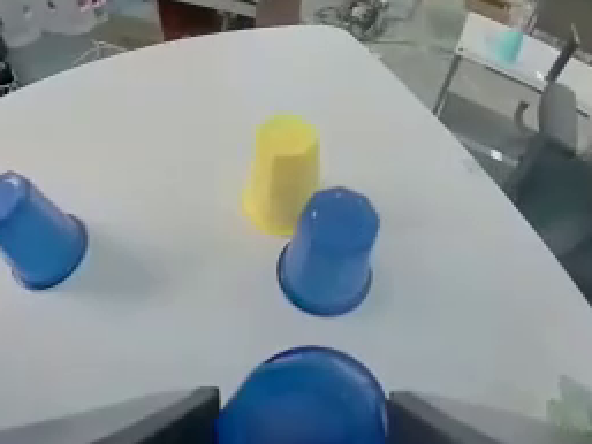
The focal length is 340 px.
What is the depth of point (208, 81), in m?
0.40
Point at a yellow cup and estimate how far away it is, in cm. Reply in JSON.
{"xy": [284, 162], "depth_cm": 23.0}
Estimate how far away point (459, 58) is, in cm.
109.0
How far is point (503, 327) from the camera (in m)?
0.25
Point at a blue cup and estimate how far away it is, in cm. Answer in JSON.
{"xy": [44, 245], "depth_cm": 21.7}
